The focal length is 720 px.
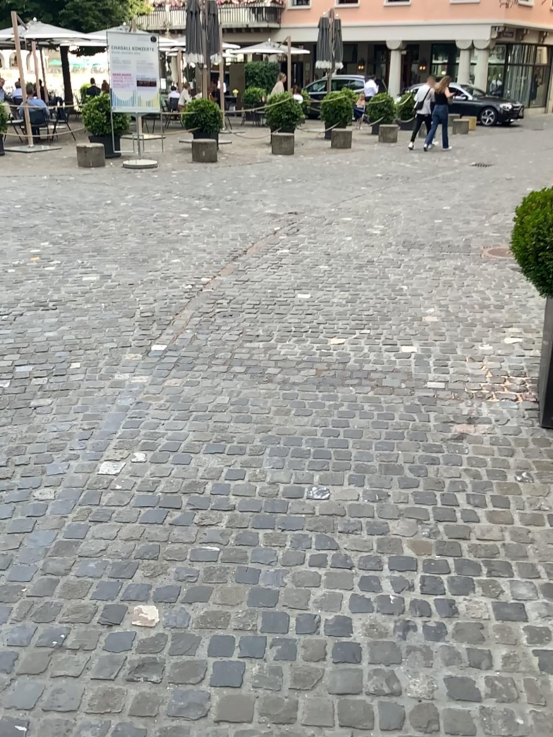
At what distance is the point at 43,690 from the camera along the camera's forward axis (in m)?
1.90

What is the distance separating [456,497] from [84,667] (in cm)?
151

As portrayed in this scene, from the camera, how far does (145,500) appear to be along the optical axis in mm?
2821

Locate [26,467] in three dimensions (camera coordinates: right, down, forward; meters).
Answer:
(-1.07, 0.42, 3.10)

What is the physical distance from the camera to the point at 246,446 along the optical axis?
3.25 meters

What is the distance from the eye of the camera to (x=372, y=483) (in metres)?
2.92

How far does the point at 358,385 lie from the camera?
3.90 meters

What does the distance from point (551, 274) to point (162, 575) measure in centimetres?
203

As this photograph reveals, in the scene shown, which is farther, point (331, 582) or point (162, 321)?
point (162, 321)

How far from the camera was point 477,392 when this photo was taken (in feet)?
12.4

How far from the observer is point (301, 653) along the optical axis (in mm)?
2016

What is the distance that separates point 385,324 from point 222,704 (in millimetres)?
3323

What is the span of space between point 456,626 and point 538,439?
139 centimetres

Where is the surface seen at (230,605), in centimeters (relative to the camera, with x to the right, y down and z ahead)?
(-14, 73, 222)

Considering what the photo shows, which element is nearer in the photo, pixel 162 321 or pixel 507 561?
pixel 507 561

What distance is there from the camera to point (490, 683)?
6.20 feet

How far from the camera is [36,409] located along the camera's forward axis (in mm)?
3689

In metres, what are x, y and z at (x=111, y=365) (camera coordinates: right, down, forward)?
(-0.97, -0.02, 4.25)

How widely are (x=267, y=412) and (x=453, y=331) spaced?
168 centimetres

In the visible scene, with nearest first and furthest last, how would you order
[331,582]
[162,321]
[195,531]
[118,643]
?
[118,643] → [331,582] → [195,531] → [162,321]

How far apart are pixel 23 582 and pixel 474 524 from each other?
157cm

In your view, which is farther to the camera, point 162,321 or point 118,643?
point 162,321

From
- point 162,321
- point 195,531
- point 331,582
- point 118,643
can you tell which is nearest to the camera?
point 118,643
